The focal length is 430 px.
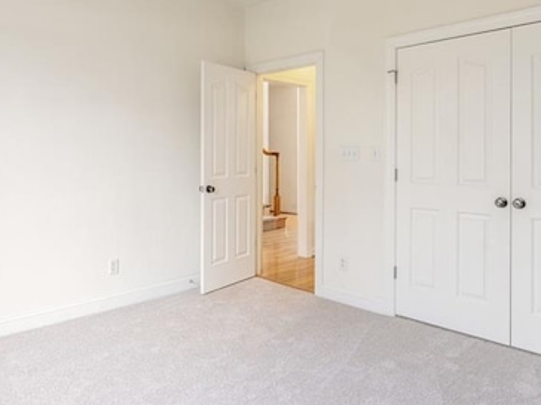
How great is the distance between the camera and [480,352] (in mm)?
2919

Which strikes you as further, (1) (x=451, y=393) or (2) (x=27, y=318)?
(2) (x=27, y=318)

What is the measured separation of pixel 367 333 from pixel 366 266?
24.1 inches

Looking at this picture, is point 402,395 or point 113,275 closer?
point 402,395

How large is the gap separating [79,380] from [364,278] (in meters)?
2.24

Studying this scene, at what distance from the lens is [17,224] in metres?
2.86

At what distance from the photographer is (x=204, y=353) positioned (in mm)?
2736

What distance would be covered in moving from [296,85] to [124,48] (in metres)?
2.32

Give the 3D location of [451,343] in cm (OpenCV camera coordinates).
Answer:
(116, 91, 304)

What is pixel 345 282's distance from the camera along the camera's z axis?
3765mm

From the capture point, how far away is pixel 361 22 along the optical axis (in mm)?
3456

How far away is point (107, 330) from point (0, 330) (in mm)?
699

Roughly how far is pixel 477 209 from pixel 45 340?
3.02m

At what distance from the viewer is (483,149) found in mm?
2997

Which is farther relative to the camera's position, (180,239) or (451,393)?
(180,239)

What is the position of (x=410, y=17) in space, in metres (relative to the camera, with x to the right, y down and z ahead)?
(1.02, -1.37, 3.20)

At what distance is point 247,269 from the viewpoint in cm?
436

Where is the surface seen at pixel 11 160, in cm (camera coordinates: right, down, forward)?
(-177, -28, 279)

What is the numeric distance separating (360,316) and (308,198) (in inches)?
84.6

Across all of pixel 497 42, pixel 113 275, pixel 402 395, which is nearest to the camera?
pixel 402 395

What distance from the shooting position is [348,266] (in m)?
3.73

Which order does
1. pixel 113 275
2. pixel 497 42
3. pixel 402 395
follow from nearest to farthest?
pixel 402 395
pixel 497 42
pixel 113 275

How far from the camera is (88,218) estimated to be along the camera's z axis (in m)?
3.24
